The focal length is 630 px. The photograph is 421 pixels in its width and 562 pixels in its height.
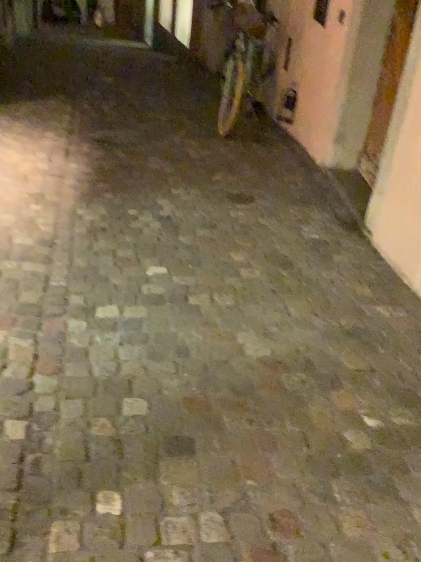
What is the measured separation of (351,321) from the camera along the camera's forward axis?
264cm

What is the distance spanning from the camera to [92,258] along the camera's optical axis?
3.08 m

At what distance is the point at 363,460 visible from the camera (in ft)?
6.09

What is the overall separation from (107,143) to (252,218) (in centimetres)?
151

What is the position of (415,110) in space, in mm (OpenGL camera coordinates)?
(947, 791, -2995)

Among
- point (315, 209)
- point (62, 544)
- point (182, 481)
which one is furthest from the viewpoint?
point (315, 209)

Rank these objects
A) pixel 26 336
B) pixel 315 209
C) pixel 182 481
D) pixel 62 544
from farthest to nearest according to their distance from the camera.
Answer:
pixel 315 209 → pixel 26 336 → pixel 182 481 → pixel 62 544

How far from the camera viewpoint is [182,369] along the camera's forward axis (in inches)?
87.6

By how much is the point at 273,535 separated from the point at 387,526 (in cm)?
30

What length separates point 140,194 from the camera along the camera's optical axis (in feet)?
13.0

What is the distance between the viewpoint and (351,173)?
4319mm

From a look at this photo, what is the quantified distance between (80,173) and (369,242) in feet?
6.30

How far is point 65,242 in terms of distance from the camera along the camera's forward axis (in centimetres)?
322

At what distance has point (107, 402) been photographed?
2.02 metres

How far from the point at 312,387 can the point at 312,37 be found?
10.9 feet

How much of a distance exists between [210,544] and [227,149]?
365 cm

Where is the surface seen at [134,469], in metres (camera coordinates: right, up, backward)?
(-0.21, -0.52, -1.76)

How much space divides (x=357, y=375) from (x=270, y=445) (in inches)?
21.0

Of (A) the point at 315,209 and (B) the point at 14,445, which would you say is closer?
(B) the point at 14,445

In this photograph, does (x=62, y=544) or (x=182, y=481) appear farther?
(x=182, y=481)

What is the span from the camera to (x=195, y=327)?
8.26 ft

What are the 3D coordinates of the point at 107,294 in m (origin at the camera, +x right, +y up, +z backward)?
(-0.45, -0.06, -2.73)
